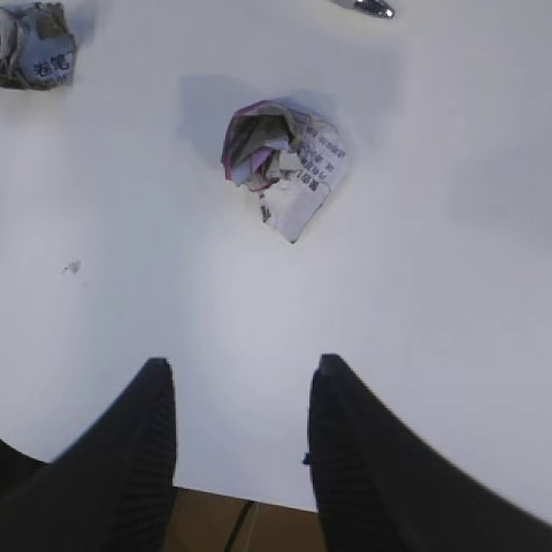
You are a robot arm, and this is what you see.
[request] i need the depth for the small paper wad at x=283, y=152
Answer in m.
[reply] ~0.204 m
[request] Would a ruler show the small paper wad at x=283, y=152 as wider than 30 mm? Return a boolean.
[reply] true
